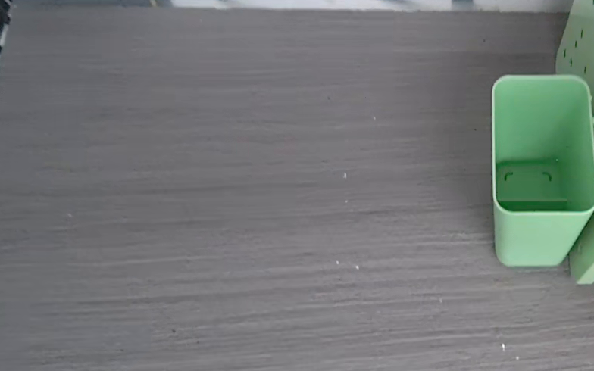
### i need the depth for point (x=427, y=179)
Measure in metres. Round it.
0.40 m

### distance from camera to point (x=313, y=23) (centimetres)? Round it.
49 cm

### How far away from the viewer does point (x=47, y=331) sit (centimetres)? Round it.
42 cm

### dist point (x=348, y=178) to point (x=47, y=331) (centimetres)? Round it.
23 cm

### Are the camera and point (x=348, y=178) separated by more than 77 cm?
no

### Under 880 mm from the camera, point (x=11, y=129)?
yes

